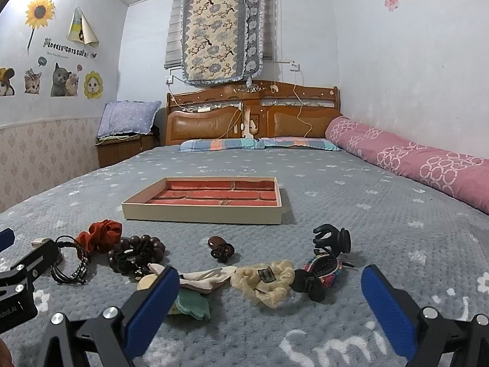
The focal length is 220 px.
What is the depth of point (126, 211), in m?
0.388
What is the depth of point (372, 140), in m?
1.231
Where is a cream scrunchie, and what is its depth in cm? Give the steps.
Pixel: (245, 279)
Opposite edges: (241, 290), (292, 281)
Size in the image = sqrt((292 - 241)^2 + (290 - 281)^2) = 52 px
Physical size: about 4.7 cm
Distance from the camera = focal length * physical size / size in the image = 220 * 4.7 / 52 = 19.9 cm
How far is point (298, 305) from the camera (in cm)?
20.0
